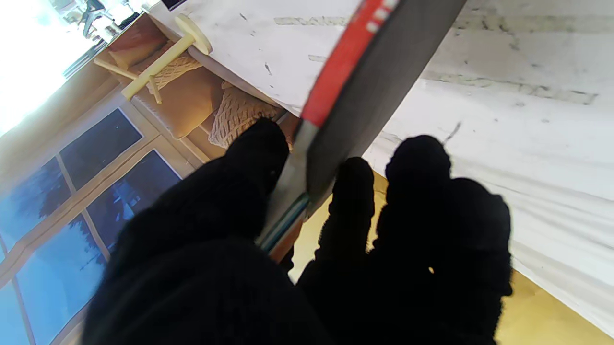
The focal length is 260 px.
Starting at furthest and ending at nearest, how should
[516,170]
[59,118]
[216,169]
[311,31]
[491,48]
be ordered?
[59,118]
[311,31]
[516,170]
[491,48]
[216,169]

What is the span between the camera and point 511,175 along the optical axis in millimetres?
236

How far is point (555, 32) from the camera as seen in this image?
0.131m

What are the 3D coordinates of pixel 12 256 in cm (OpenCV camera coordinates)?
(-72.4, 20.0, 63.1)

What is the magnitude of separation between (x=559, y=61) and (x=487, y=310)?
0.471 ft

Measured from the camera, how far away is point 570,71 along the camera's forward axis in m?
0.140

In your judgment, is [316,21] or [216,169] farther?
[316,21]

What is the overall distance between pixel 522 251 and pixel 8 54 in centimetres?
437.5

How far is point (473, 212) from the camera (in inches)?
3.22

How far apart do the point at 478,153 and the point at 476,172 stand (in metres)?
0.032

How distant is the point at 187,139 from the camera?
2.201 feet

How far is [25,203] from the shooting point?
70.9cm

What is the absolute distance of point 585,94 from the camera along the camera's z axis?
143 mm

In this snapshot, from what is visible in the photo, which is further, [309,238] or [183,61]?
[183,61]

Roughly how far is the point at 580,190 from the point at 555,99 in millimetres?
89

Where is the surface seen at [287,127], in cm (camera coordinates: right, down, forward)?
(-4.3, -11.2, 61.5)

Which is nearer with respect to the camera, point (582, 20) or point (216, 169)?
point (216, 169)

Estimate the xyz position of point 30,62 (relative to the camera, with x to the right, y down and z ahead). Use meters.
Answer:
(-3.100, -1.276, 2.887)

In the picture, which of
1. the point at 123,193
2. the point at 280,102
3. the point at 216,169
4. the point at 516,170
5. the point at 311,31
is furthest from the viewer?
the point at 123,193

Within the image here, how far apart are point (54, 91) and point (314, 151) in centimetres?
120.6

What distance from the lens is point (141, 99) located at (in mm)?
807

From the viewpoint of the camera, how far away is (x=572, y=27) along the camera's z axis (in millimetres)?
125

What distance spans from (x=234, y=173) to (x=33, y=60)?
14.308 feet
